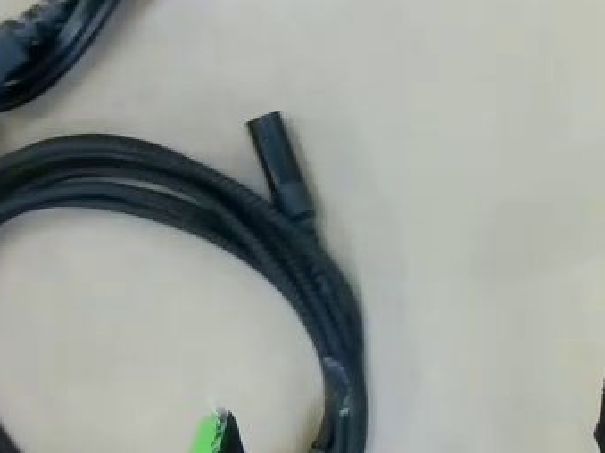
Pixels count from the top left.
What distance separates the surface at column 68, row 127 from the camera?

about 0.201 m

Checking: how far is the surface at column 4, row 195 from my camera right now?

about 0.199 m

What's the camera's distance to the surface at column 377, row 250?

about 0.195 m

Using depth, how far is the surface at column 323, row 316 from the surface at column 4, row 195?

about 0.112 m

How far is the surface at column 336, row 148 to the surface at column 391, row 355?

about 0.067 m

